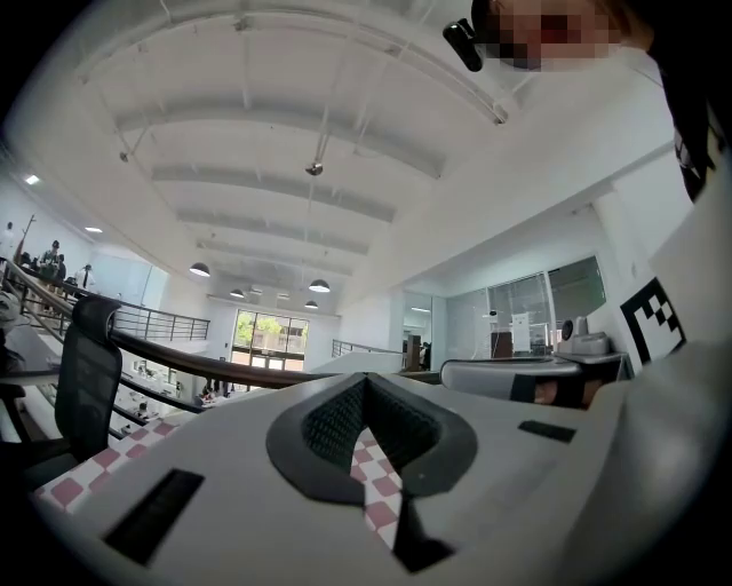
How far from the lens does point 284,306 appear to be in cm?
597.3

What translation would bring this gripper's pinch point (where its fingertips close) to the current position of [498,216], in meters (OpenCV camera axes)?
(1.332, -0.806, 1.306)

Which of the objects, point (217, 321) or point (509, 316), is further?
point (217, 321)

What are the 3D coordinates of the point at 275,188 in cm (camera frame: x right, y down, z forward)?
(-174.8, -199.9, 284.1)

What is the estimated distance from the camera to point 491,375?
0.086m

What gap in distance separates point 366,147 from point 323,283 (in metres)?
3.043

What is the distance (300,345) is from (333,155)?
18.753 ft

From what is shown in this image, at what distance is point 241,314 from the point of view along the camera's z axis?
5.440m

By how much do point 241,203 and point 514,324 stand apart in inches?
245.76

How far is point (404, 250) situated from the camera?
10.074 feet

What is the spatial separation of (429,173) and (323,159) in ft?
5.575

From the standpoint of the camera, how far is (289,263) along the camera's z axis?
5215 millimetres

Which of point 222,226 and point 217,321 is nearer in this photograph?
point 222,226

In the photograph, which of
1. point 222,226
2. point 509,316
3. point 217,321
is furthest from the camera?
point 217,321

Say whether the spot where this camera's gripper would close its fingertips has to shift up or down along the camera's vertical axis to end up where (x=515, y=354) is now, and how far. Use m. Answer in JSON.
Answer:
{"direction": "down", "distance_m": 1.116}

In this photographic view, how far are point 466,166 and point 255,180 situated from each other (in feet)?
11.907

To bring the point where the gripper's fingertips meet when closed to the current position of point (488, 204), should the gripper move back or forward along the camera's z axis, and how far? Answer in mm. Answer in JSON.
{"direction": "forward", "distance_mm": 1406}

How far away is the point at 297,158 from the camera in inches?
93.15

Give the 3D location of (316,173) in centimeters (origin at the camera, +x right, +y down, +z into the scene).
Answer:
(-56.6, -136.3, 173.3)

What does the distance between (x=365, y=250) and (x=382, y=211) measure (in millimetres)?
1466

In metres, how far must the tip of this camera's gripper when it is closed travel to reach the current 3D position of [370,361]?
2.334

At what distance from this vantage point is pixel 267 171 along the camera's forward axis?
2578mm

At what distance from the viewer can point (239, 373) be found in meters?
0.566

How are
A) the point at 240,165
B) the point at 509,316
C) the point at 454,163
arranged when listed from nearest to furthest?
1. the point at 454,163
2. the point at 240,165
3. the point at 509,316

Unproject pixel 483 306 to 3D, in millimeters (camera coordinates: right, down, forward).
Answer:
(2630, 334, 3420)

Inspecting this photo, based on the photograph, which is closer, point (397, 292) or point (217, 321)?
point (397, 292)

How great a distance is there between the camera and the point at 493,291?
126.95 inches
